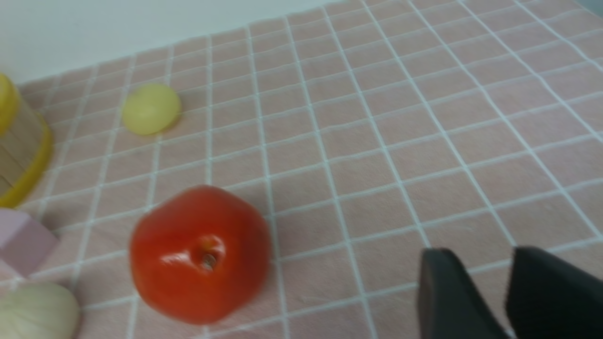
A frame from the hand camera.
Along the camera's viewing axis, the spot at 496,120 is 33.7 cm out.
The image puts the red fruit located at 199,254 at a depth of 21.3 cm.
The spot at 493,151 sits 31.5 cm from the camera.
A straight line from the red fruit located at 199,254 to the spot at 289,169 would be 14.0 cm long.
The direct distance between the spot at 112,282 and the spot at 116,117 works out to 20.7 cm.
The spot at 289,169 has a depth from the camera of 34.0 cm.
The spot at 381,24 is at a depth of 47.3 cm.
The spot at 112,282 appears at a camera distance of 29.4 cm.
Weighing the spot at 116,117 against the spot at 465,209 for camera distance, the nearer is the spot at 465,209.
